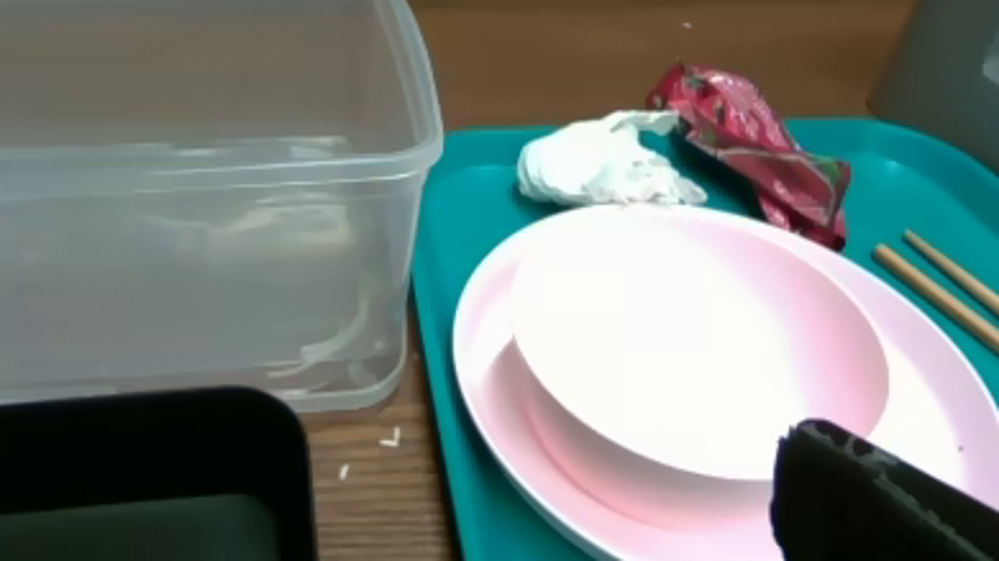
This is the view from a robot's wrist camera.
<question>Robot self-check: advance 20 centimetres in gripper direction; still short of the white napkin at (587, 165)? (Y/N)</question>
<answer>Y.</answer>
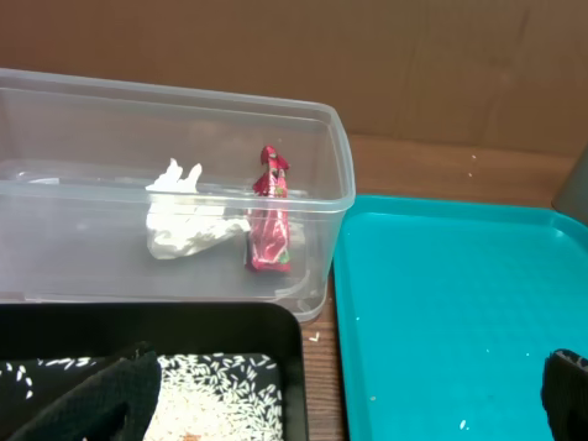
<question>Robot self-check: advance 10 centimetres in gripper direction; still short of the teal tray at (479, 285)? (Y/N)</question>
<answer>Y.</answer>
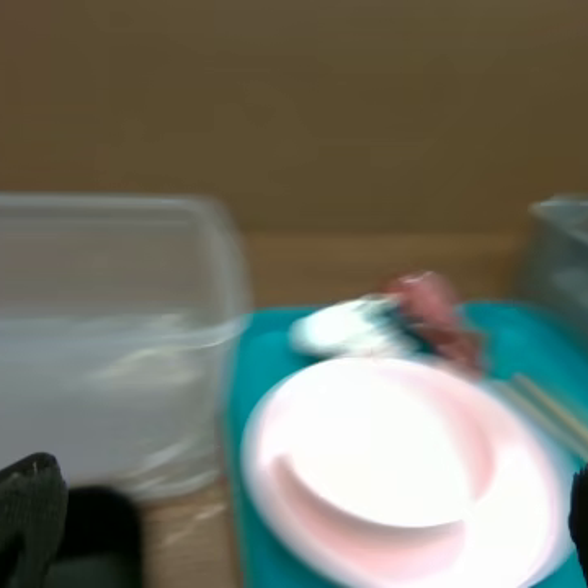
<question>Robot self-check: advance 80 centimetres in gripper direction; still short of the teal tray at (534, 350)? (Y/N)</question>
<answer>N.</answer>
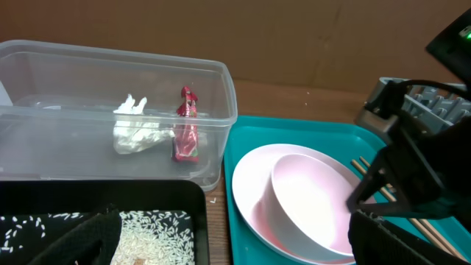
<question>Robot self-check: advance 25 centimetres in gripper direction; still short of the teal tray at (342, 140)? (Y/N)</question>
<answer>Y.</answer>
